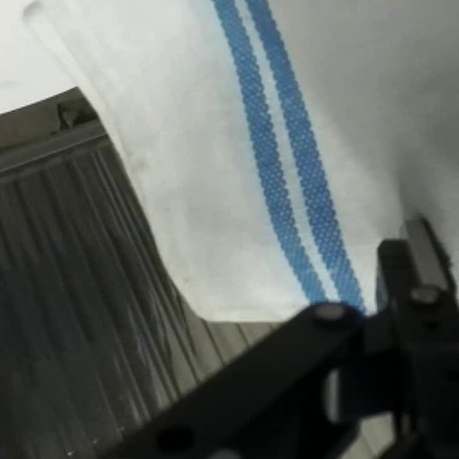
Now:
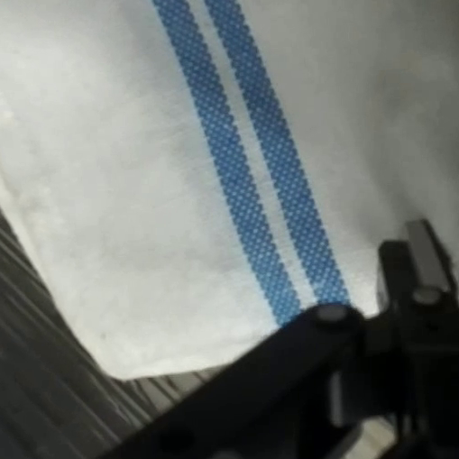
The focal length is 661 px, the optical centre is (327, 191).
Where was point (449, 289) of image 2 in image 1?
on the gripper
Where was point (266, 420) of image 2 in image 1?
on the gripper
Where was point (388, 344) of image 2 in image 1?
on the gripper
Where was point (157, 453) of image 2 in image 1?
on the gripper
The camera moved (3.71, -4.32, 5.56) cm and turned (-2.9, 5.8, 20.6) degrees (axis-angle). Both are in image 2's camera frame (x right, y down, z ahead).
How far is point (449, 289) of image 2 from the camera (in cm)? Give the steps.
Same point in image 1: it moves with the camera, so can't triangulate
Depth by eye ≈ 13.5 cm
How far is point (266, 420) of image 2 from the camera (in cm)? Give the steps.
Same point in image 1: it moves with the camera, so can't triangulate
Depth by eye ≈ 9.6 cm
